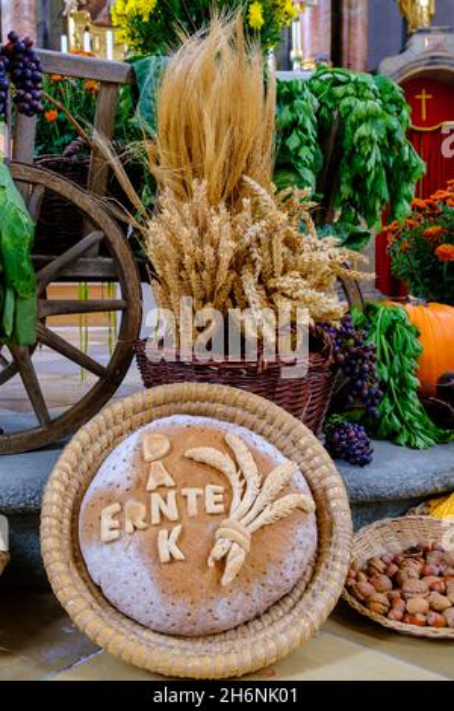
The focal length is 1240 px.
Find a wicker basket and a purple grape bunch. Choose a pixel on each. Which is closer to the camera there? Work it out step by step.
Wicker basket: at (244, 637), depth ~ 196.3 cm
Purple grape bunch: at (356, 366), depth ~ 253.0 cm
Compare the depths: 196.3 < 253.0
Answer: wicker basket
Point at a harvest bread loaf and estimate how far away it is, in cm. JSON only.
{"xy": [197, 527], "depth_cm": 199.5}
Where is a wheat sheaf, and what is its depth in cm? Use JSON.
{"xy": [247, 501], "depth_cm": 201.7}
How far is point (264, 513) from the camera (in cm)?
201.1
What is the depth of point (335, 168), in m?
2.815
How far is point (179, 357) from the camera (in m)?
2.223
